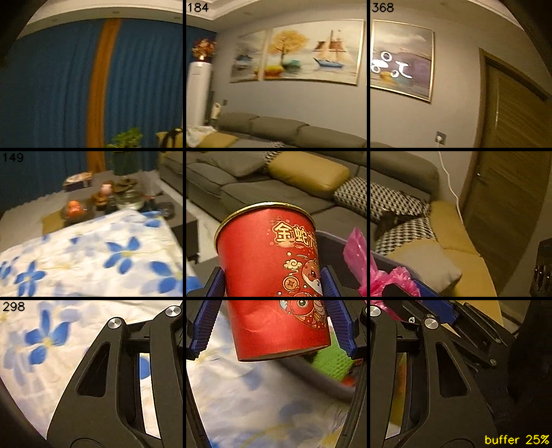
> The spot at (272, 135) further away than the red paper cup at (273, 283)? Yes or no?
Yes
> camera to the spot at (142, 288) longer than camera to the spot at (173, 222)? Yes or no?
No
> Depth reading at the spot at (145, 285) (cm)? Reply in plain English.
It's about 26.6 cm away.
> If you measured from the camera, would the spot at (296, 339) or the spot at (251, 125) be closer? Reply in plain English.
It's the spot at (296, 339).
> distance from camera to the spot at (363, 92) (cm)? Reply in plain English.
Depth: 150.5 cm.
